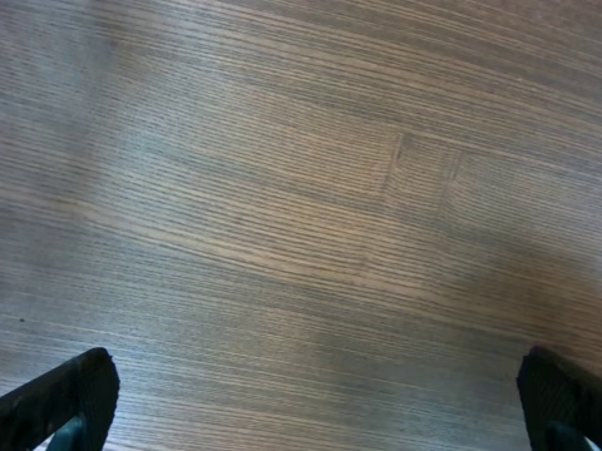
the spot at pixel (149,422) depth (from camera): 24.6 cm
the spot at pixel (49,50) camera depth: 22.0 cm
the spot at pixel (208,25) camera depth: 22.2 cm
